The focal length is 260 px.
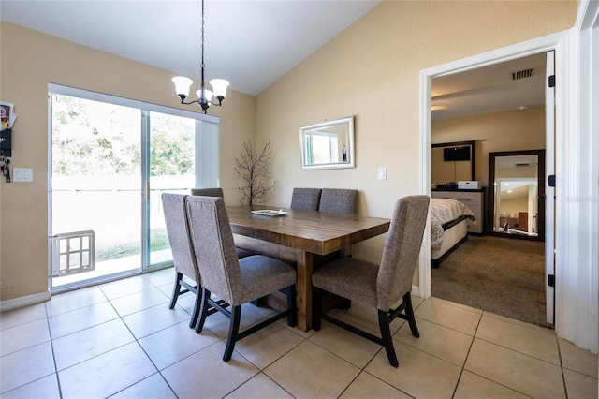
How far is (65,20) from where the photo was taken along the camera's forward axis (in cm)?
226

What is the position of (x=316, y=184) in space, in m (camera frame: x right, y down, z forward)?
(0.23, -0.19, 3.40)

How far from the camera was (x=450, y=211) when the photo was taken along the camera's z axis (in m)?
3.75

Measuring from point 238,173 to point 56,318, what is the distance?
2.56 metres

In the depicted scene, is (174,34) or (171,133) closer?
(174,34)

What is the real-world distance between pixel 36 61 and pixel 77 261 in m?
1.93

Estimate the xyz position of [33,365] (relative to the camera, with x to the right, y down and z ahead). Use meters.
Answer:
(-1.59, 0.99, 1.55)

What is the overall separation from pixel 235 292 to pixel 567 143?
2.36m

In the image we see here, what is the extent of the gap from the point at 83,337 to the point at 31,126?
1904mm

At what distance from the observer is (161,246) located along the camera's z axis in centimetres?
332

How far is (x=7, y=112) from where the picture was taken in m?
2.18

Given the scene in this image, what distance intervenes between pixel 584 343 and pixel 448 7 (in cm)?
270

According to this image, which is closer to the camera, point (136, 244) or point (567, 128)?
point (567, 128)

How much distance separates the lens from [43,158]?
239cm

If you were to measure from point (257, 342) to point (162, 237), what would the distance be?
2.19 metres

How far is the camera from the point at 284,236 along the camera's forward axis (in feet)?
5.29

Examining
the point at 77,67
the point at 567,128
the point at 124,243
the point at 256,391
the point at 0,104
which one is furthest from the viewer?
the point at 124,243

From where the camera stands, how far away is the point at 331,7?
262 cm

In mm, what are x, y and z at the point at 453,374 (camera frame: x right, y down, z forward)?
(864, 980, 1461)

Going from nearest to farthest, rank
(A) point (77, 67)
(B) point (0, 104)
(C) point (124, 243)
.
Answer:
(B) point (0, 104)
(A) point (77, 67)
(C) point (124, 243)

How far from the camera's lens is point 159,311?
2.20 meters

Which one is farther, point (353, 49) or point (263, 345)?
point (353, 49)

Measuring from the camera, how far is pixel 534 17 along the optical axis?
1.86 m
